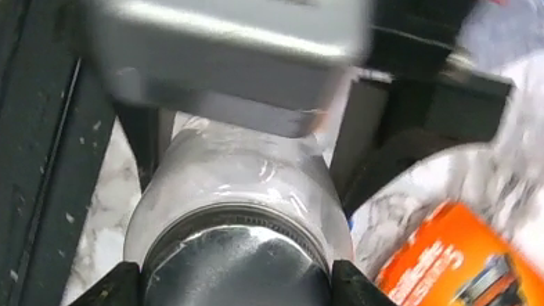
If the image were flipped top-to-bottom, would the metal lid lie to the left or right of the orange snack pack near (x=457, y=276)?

Left

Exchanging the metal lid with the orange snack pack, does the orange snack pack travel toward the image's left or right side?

Left

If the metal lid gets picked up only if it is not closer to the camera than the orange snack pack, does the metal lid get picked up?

No

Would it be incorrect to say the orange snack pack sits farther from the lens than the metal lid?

No

